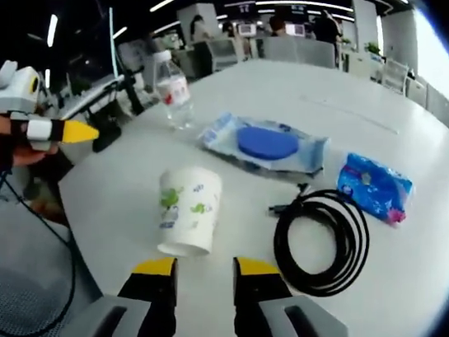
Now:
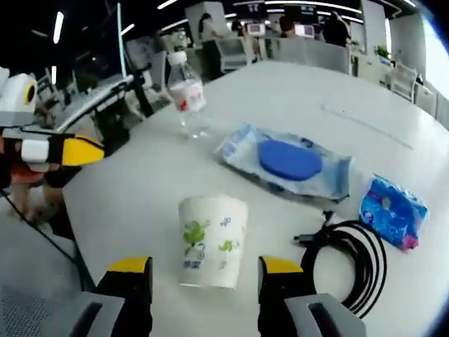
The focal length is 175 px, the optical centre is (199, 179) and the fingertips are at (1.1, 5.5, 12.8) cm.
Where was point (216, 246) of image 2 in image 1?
[188, 208]
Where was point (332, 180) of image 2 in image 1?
[307, 157]
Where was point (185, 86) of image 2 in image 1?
[170, 82]
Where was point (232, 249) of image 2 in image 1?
[204, 212]
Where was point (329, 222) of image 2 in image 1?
[304, 193]
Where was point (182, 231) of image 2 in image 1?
[160, 198]
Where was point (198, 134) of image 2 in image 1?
[183, 126]
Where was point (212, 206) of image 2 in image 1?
[186, 175]
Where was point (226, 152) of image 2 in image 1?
[207, 139]
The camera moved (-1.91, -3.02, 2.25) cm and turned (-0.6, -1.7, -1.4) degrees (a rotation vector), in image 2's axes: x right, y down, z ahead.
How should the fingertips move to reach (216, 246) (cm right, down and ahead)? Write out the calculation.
Same point in image 1: (188, 208)
Lens distortion: too large to triangulate
Estimated depth ≈ 13.5 cm
Right of the camera ≈ 1.3 cm
Down from the camera ≈ 5.4 cm
Offset = (right, down, depth) - fingertips = (1.3, 5.4, 13.5) - (1.1, 5.5, 12.8) = (0.2, -0.1, 0.7) cm
Would the fingertips close on that exact spot? maybe
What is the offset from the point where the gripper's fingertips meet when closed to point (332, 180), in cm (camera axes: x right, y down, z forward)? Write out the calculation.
Same point in image 1: (307, 157)
Lens distortion: too large to triangulate
Estimated depth ≈ 19.1 cm
Right of the camera ≈ 18.4 cm
Down from the camera ≈ 0.1 cm
Offset = (right, down, depth) - fingertips = (18.4, 0.1, 19.1) - (1.1, 5.5, 12.8) = (17.3, -5.4, 6.3) cm
Would the fingertips close on that exact spot? no
